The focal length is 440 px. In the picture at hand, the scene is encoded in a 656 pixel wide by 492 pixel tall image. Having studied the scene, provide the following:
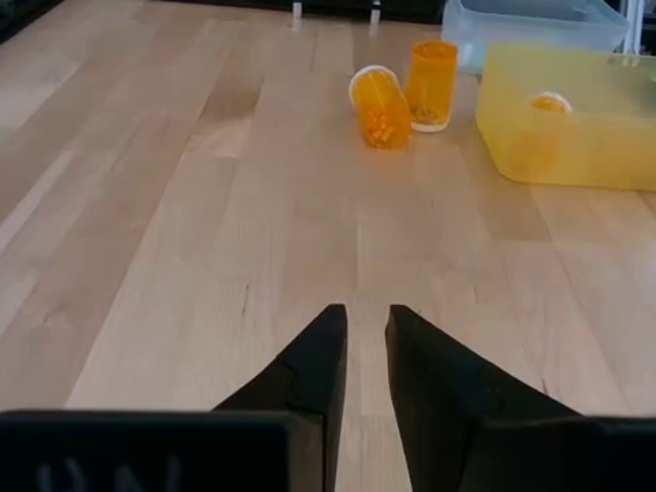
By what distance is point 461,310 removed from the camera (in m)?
0.266

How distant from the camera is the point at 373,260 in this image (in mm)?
292

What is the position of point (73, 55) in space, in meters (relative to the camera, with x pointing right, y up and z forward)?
(-0.275, 0.206, 0.475)

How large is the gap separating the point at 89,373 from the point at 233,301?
81 mm

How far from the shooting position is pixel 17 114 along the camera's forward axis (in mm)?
383

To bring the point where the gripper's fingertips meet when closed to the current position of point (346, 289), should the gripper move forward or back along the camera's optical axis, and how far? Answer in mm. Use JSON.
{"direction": "forward", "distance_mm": 163}

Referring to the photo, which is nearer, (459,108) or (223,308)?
(223,308)

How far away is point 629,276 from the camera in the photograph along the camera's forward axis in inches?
11.81

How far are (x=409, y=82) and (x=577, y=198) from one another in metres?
0.173

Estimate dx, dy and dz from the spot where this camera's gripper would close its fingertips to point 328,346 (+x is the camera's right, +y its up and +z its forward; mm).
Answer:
(-10, 2, -29)

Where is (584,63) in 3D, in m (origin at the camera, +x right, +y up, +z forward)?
(0.238, 0.170, 0.410)

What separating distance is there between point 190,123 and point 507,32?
361mm

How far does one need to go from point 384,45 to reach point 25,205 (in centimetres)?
44.6

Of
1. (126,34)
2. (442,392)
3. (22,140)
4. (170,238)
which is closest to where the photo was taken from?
(442,392)

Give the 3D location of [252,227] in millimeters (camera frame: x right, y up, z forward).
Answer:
(-52, 13, 305)

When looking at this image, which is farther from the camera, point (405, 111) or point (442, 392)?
point (405, 111)

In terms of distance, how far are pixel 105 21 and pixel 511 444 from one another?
2.161ft

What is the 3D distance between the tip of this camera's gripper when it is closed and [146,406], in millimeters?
149

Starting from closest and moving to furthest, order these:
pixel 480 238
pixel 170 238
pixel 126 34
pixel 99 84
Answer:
pixel 170 238, pixel 480 238, pixel 99 84, pixel 126 34

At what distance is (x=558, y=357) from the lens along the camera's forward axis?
0.814 ft

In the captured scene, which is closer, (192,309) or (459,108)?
(192,309)

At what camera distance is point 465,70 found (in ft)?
1.711

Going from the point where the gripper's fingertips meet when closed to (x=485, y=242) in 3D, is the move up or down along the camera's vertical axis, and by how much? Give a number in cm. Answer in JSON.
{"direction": "up", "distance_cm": 2.3}

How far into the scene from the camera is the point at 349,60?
0.520 metres

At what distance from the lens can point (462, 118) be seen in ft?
1.448

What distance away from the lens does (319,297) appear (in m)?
0.266

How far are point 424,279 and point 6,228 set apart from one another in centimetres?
27.2
